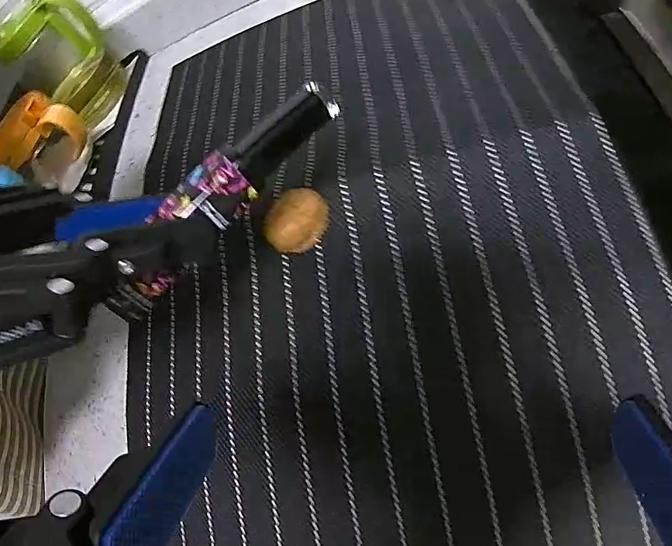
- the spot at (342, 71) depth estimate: 310 millimeters
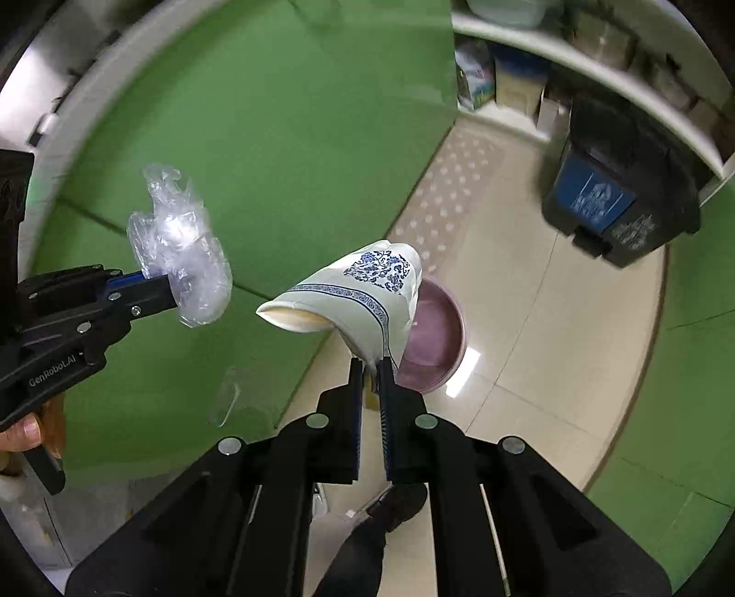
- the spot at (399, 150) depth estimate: 599 millimeters
